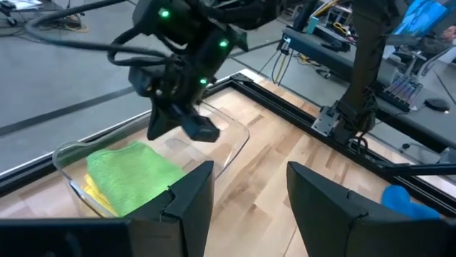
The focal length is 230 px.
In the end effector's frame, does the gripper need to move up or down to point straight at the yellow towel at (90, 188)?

down

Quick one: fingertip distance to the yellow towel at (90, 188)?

11.9 in

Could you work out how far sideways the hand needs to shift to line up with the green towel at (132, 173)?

left: 6.2 in

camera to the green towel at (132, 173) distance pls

13.5 in

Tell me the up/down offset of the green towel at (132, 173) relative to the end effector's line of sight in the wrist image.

down: 4.8 in

